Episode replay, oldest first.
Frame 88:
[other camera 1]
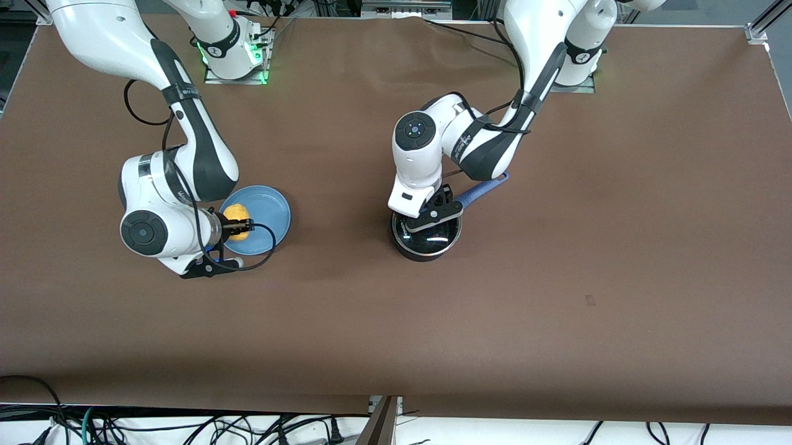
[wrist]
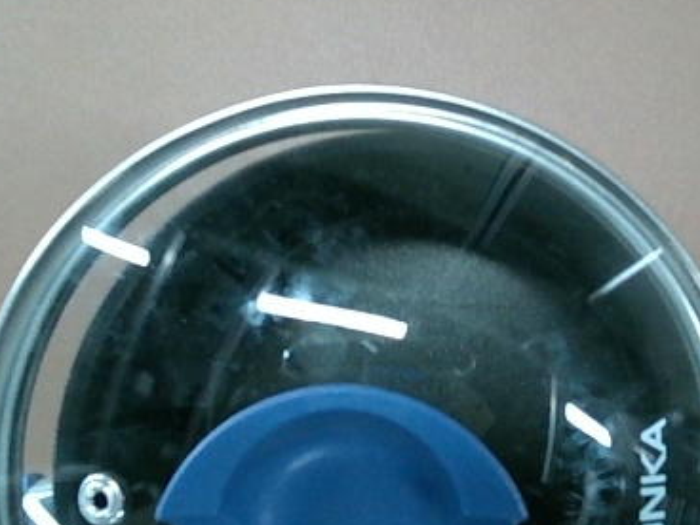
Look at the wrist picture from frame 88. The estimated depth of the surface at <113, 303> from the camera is 0.171 m.
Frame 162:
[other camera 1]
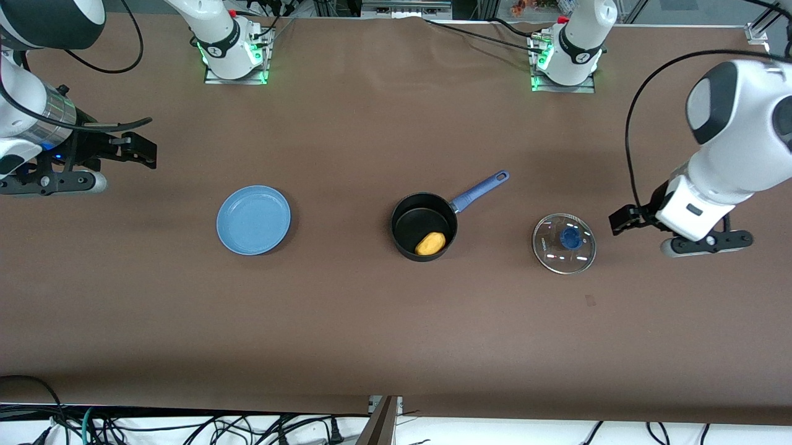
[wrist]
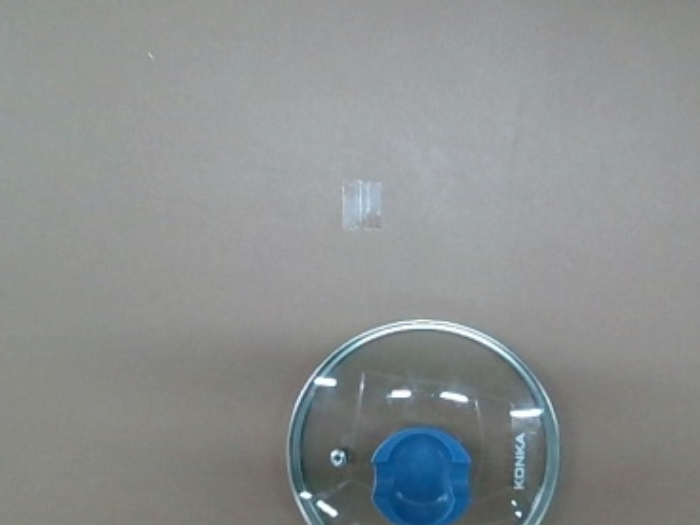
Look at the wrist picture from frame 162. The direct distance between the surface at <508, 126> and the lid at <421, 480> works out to 0.220 m.
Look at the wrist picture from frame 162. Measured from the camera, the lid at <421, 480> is 0.419 m away.
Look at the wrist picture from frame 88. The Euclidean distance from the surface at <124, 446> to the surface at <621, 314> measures 0.119 m.
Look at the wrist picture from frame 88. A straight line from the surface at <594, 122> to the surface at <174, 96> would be 0.150 m long.
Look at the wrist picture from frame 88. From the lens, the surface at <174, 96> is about 0.275 m away.
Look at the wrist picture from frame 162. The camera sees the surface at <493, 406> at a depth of 0.458 m.
